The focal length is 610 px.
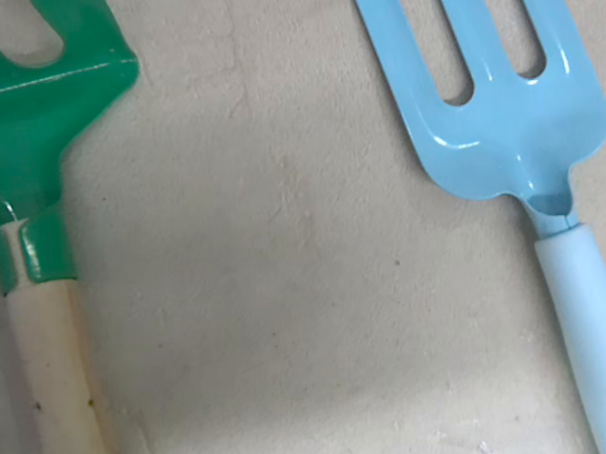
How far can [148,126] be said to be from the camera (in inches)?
7.47

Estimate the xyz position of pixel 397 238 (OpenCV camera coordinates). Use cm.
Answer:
(3.0, 0.3, 18.6)

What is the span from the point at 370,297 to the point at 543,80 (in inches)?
3.28

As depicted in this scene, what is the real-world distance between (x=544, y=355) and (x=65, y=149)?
0.508 ft

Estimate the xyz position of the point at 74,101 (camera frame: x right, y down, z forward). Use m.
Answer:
(-0.062, -0.033, 0.184)

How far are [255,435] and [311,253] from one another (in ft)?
0.172

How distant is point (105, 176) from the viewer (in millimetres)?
189

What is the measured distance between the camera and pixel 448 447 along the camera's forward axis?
7.13 inches

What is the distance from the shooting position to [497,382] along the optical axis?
7.19 inches

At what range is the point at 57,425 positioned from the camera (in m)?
0.162

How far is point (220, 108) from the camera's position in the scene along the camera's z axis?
0.624 ft

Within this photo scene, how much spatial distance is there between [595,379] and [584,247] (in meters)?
0.037

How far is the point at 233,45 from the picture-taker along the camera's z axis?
192 millimetres

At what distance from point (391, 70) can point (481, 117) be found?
0.101 feet

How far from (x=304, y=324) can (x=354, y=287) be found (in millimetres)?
18

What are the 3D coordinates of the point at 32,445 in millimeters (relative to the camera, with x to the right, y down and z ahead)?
(-73, 57, 183)

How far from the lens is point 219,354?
18.4 centimetres

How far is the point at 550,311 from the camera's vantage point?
0.185m
